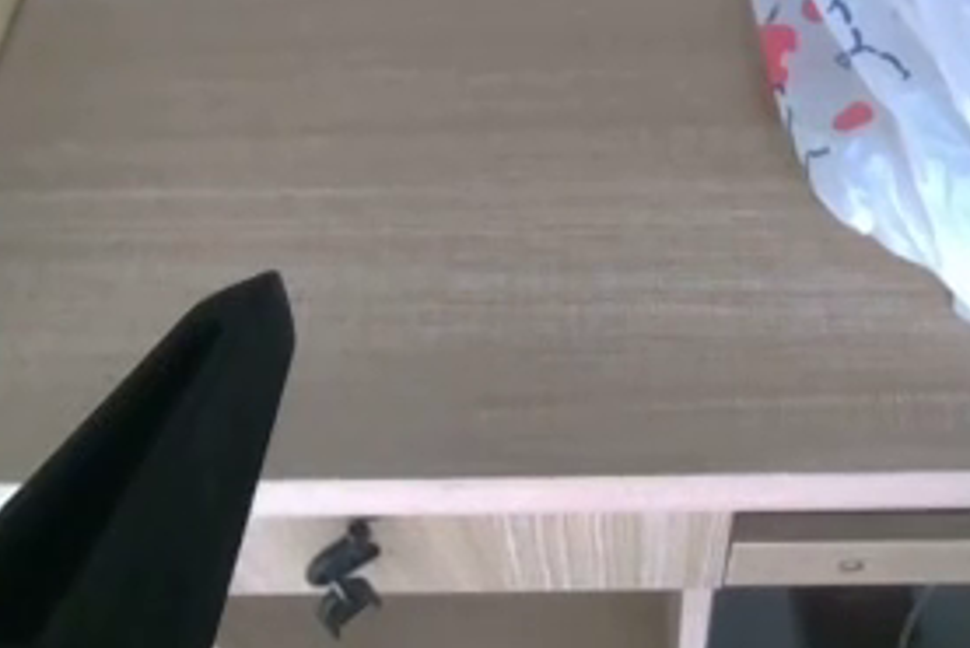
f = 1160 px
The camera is 36.1 centimetres above the tabletop.
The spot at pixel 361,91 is 0.0 centimetres above the tabletop.
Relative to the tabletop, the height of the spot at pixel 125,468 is 27.7 centimetres.
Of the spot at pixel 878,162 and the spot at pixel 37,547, the spot at pixel 37,547 is higher.
